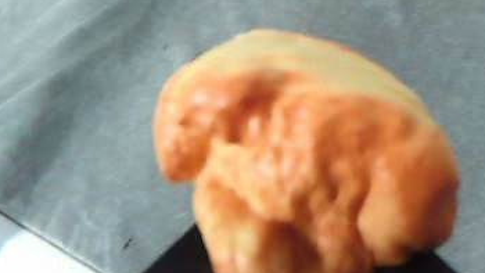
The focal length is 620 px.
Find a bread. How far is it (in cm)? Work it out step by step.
Pixel: (319, 162)
Edges: (207, 250), (448, 143)
Apparent span = sqrt((448 - 207)**2 + (250 - 143)**2) = 264 px
Physical span ~ 3.8 cm
Distance = focal length * physical span / apparent span = 620 * 3.8 / 264 = 8.9 cm
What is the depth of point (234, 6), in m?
0.495
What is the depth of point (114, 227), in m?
0.461
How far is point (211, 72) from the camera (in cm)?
9.3
